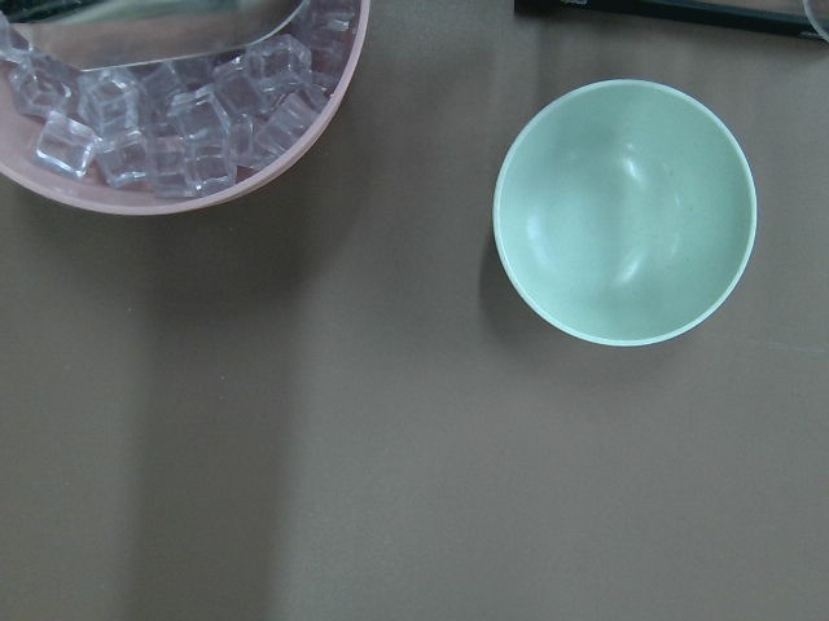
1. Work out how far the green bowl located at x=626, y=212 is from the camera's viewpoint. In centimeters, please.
The green bowl located at x=626, y=212 sits about 35.3 cm away.
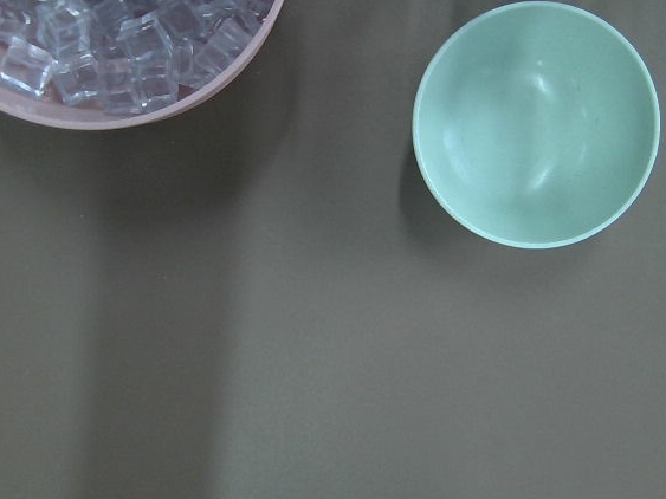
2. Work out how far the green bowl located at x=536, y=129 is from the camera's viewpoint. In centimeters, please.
The green bowl located at x=536, y=129 sits about 34.8 cm away.
